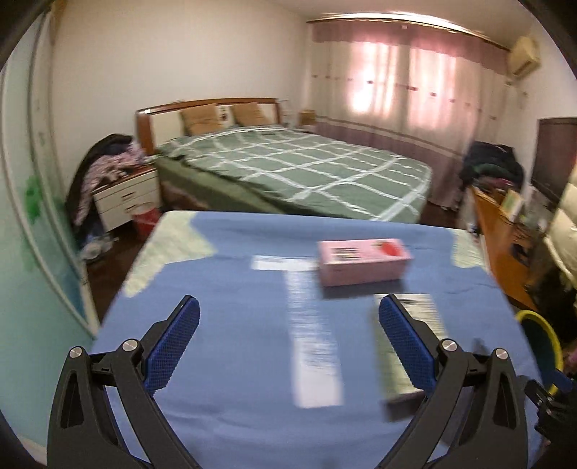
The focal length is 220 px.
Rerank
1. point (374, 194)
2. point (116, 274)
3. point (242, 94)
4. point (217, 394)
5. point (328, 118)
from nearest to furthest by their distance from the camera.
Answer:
point (217, 394), point (374, 194), point (116, 274), point (242, 94), point (328, 118)

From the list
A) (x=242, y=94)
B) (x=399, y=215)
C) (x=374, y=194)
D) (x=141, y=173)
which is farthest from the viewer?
(x=242, y=94)

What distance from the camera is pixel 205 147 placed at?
168.3 centimetres

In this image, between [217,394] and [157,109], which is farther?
[157,109]

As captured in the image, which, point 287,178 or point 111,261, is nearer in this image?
point 287,178

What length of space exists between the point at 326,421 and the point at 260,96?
3.186 m

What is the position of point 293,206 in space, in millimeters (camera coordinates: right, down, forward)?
(27, -127, 886)

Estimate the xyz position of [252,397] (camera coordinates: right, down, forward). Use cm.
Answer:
(-3.0, 14.0, 15.6)

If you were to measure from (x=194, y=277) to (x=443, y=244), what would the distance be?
0.419 metres

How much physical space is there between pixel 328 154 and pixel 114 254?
1.967 m

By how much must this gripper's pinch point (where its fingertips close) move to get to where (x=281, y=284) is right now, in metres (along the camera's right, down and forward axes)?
(-0.006, 0.024, 0.143)

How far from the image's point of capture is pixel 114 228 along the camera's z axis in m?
1.456

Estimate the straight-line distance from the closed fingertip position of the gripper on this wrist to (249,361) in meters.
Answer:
0.107

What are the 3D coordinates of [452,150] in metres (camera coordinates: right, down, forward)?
(2.104, -1.108, 2.058)

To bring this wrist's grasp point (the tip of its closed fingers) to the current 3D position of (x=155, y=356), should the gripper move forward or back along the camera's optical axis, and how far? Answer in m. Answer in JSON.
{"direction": "back", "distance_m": 0.070}

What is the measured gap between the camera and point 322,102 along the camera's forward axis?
2.971 meters

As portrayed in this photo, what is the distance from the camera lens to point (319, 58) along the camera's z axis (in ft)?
8.622

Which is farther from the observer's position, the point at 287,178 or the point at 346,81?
the point at 346,81

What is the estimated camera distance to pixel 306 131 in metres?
3.209

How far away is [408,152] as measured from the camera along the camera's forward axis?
2.490 metres

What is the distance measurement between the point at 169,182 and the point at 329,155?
1.290m

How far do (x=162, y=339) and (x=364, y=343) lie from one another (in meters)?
0.201

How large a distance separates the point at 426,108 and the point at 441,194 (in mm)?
1161

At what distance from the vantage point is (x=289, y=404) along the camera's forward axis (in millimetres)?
152

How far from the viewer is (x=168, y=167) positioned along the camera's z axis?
1.518 m

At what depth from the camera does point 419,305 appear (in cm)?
20.7

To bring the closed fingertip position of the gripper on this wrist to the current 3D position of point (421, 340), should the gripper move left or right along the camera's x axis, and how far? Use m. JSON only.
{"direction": "right", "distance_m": 0.053}
